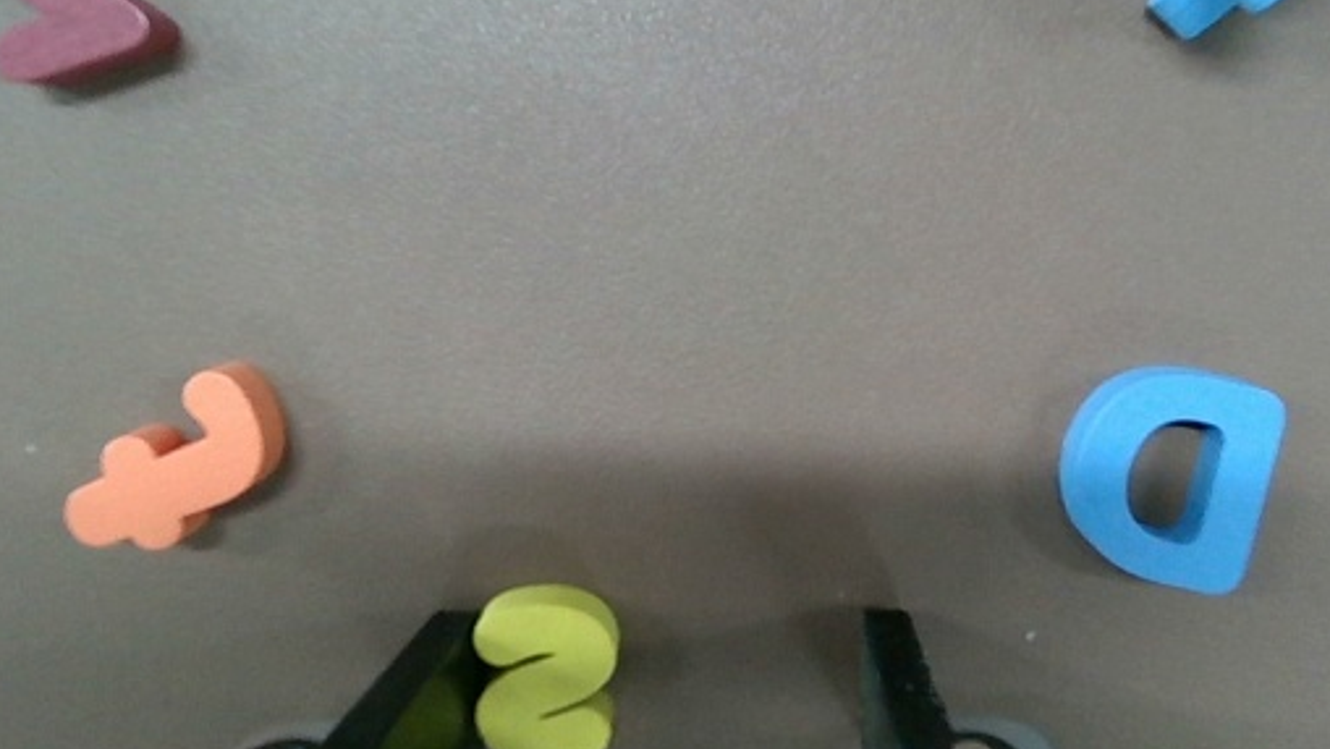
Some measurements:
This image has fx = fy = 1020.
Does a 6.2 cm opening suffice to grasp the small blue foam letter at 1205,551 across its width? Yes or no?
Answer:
yes
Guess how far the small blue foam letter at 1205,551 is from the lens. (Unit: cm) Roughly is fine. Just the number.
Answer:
15
